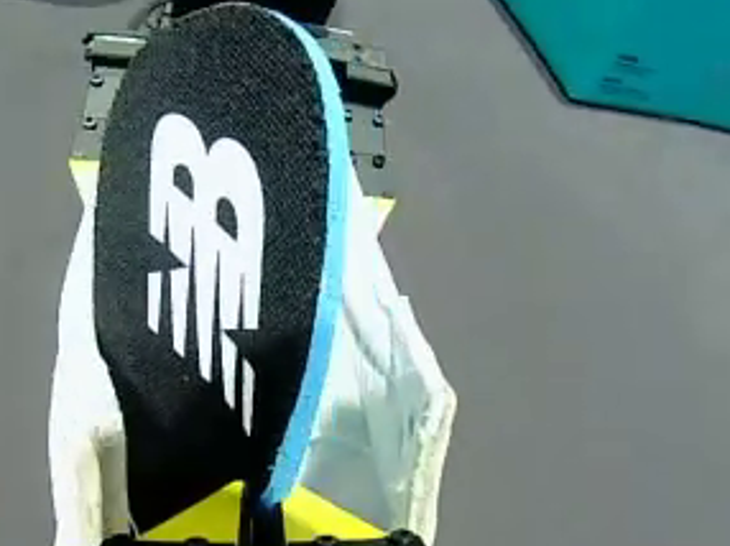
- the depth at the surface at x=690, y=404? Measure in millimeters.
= 254
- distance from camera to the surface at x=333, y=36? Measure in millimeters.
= 217
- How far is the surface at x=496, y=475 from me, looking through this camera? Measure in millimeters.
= 208
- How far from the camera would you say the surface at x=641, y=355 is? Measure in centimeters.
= 26.0
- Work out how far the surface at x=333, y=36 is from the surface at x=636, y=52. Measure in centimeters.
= 23.0
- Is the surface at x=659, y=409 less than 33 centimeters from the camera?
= yes
